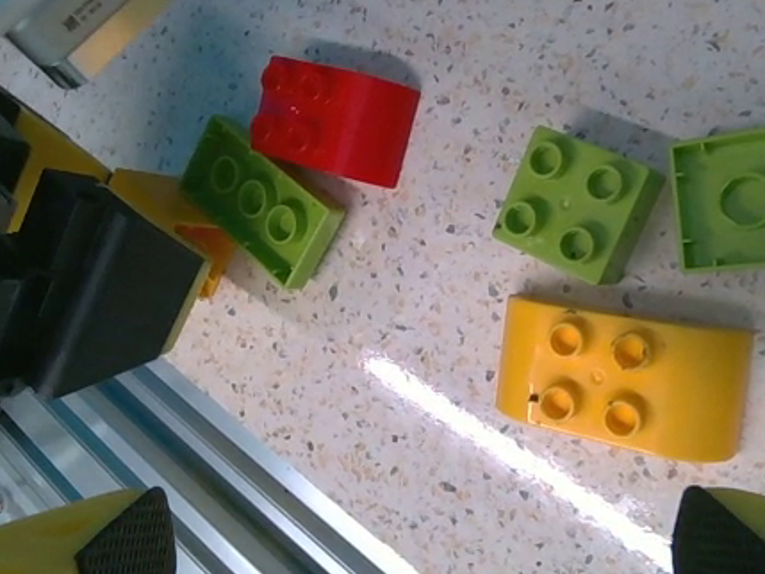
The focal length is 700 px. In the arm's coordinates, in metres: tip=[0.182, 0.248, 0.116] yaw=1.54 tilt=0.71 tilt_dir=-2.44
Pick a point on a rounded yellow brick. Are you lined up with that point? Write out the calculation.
Rounded yellow brick: pixel (625, 373)
Where the gripper would land if lowered vertically: (603, 420)
Offset right in the picture: about 0.005 m
Offset up in the picture: about 0.011 m
Picture right, in the arm's axes = (cos(yaw), sin(yaw)) = (cos(1.54), sin(1.54)) = (0.031, 1.000)
Picture up, in the arm's axes = (-sin(yaw), cos(yaw)) = (-1.000, 0.031)
Move = offset right * picture right + offset up * picture up = 0.005 * (0.031, 1.000) + 0.011 * (-1.000, 0.031) = (-0.011, 0.005) m
Target = tip + move = (0.182, 0.248) + (-0.011, 0.005) = (0.171, 0.253) m
Length of the move = sqrt((-0.011)^2 + 0.005^2) = 0.012 m
Lined up (within 0.02 m)? 0.012 < 0.02, so yes
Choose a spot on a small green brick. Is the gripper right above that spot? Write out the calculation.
Small green brick: pixel (576, 200)
Where the gripper would land if lowered vertically: (603, 420)
Offset right in the picture: about -0.006 m
Offset up in the picture: about 0.054 m
Picture right, in the arm's axes = (cos(yaw), sin(yaw)) = (cos(1.54), sin(1.54)) = (0.031, 1.000)
Picture up, in the arm's axes = (-sin(yaw), cos(yaw)) = (-1.000, 0.031)
Move = offset right * picture right + offset up * picture up = -0.006 * (0.031, 1.000) + 0.054 * (-1.000, 0.031) = (-0.054, -0.004) m
Target = tip + move = (0.182, 0.248) + (-0.054, -0.004) = (0.128, 0.244) m
Length of the move = sqrt((-0.054)^2 + (-0.004)^2) = 0.054 m
Lined up (within 0.02 m)? 0.054 >= 0.02, so no
